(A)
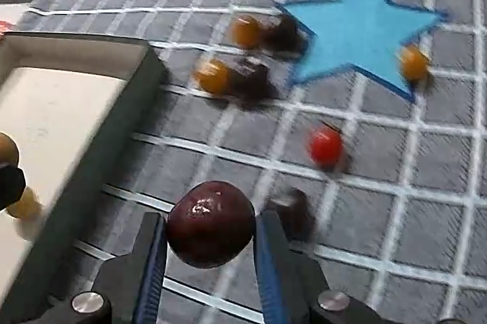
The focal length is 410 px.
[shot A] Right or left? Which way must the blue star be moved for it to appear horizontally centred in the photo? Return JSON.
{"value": "left"}

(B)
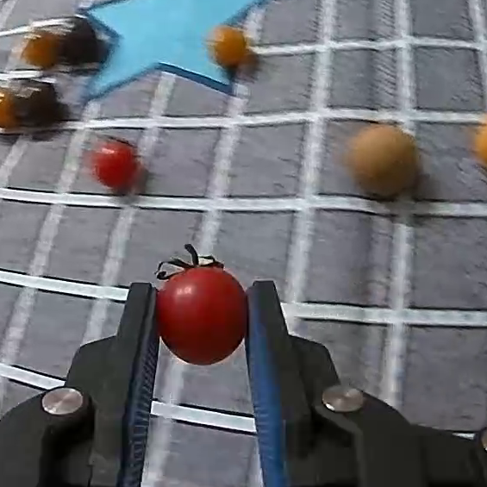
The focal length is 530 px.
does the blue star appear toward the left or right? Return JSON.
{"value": "left"}

